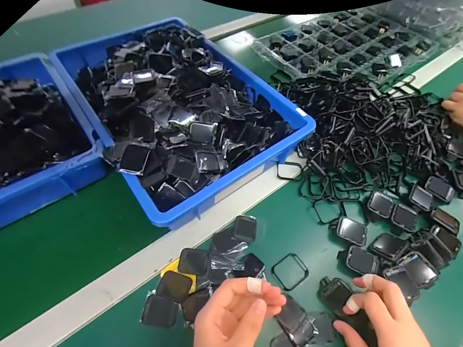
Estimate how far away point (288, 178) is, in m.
0.418
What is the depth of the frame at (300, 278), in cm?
33.2
